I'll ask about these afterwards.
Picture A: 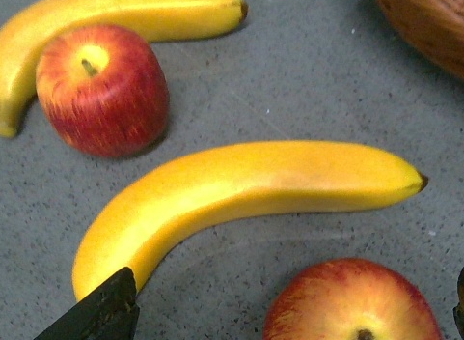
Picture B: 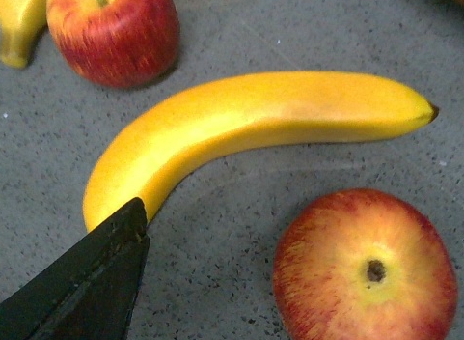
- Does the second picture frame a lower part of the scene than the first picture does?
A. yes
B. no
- A
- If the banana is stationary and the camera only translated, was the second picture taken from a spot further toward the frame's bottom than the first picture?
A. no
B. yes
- B
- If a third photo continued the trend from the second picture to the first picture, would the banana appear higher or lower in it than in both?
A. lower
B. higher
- A
